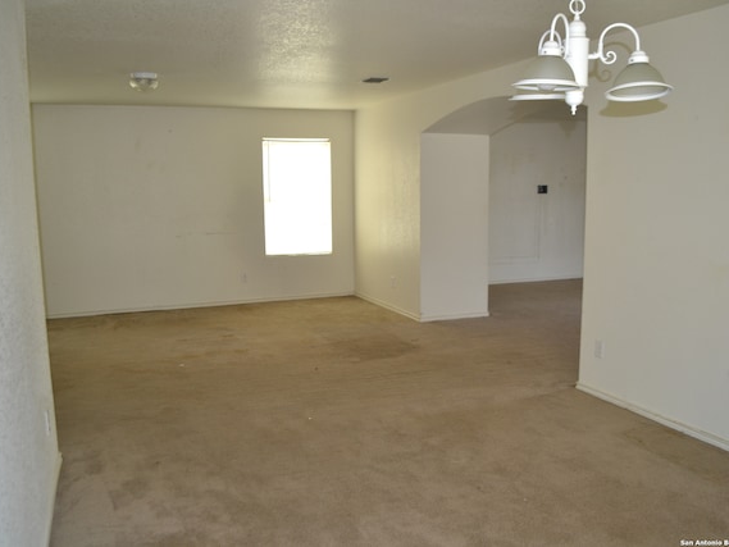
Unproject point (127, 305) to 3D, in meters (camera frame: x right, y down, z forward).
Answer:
(-2.77, 0.38, 7.53)

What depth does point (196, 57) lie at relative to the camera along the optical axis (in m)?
4.65

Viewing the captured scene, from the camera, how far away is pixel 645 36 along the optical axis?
3.74 metres

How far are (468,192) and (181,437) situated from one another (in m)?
4.15

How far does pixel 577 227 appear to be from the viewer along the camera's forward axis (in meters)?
9.51

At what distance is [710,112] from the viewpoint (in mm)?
3389

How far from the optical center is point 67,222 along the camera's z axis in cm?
720

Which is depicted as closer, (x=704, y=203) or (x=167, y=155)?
(x=704, y=203)

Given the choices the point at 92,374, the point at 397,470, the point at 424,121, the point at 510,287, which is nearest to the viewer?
the point at 397,470

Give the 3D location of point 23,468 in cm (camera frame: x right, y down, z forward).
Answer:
(-111, 64, 211)

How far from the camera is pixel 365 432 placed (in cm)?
375

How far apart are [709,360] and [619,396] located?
0.77 m

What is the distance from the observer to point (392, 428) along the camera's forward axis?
3800 mm

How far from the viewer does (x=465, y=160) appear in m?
6.72

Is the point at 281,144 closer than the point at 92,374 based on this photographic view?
No

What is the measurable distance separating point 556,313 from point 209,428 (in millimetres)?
4466

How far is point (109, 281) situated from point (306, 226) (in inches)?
96.1

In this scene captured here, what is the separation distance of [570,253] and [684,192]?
240 inches

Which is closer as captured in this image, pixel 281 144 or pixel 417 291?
pixel 417 291

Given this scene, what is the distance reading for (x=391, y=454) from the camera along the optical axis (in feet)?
11.3

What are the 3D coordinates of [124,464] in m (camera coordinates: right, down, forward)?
(-1.26, 1.00, 3.37)

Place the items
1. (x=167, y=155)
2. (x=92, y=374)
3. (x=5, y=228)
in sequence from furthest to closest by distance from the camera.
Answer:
1. (x=167, y=155)
2. (x=92, y=374)
3. (x=5, y=228)

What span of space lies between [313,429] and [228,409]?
0.69 m
